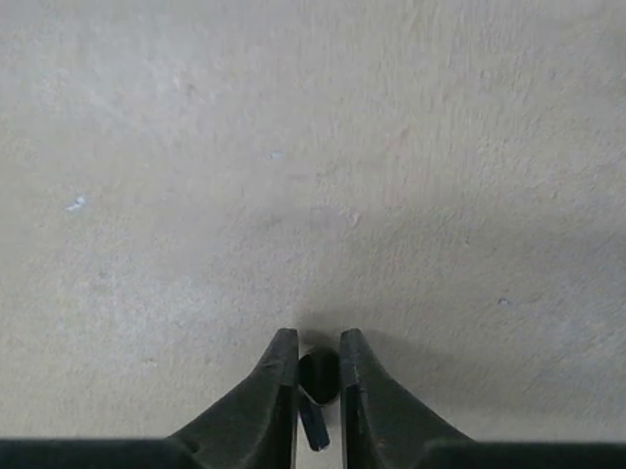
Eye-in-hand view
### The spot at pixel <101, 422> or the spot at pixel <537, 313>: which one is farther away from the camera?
The spot at pixel <101, 422>.

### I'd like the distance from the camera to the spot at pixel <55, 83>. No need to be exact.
About 147 mm.

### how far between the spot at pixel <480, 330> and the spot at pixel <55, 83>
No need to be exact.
About 128 mm.

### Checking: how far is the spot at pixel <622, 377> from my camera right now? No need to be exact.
About 149 mm.

